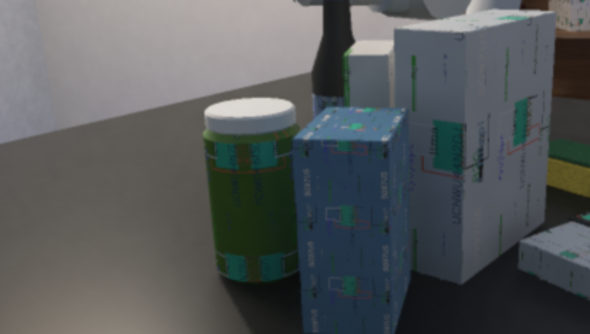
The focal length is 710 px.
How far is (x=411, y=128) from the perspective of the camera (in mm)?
564

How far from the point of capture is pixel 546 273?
56.3 centimetres

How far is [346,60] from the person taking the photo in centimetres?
57.3

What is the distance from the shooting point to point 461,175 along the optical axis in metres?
0.54

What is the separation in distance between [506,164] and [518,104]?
5.2cm

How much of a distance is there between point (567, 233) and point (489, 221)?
69 millimetres

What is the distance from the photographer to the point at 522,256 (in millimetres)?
583

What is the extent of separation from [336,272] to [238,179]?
4.73 inches

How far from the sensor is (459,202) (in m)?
0.55

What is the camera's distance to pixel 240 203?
570mm

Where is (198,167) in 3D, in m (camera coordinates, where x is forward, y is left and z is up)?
(0.933, 0.124, 0.000)

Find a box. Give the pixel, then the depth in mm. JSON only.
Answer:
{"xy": [586, 262], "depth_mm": 534}

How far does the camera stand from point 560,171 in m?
0.76

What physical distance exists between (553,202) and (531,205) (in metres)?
0.10

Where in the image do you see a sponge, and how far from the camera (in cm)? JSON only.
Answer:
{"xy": [585, 168], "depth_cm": 73.6}

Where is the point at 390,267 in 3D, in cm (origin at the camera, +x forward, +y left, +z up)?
(48.0, -6.5, -6.9)
